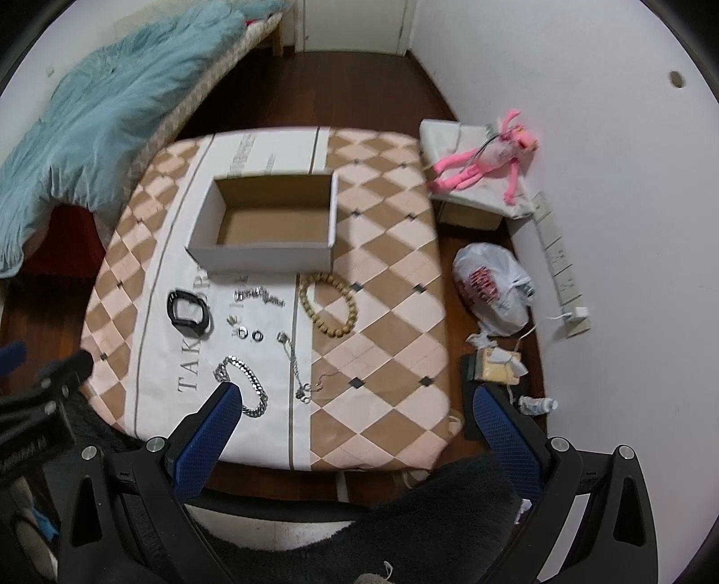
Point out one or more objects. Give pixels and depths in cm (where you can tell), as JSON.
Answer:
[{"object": "short silver chain", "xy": [261, 295]}, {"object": "plastic bag", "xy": [489, 288], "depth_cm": 67.4}, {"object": "dark fuzzy seat", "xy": [404, 530]}, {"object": "pink plush toy", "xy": [489, 157], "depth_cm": 73.9}, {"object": "open white cardboard box", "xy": [265, 225], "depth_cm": 37.6}, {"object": "power strip", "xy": [561, 265], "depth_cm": 62.3}]

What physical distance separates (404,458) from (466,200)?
0.740m

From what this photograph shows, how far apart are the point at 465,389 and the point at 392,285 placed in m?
0.539

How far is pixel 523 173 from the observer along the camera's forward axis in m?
0.725

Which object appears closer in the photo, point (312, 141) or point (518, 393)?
point (312, 141)

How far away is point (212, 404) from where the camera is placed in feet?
0.283

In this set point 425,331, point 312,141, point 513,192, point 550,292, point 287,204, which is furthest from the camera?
point 513,192

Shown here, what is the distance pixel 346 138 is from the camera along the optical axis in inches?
18.21

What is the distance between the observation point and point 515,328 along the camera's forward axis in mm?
753

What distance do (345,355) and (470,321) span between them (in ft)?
2.016

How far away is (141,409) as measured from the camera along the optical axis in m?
0.269

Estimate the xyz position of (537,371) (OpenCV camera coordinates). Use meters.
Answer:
(0.561, 0.206, 0.716)

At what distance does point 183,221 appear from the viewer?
372mm

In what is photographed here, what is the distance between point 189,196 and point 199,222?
0.148 metres

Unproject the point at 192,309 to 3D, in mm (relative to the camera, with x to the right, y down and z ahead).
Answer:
(-222, 6, 325)

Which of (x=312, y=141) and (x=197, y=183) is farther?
(x=312, y=141)

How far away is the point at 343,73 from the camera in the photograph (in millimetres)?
1388

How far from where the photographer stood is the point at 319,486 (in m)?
0.622
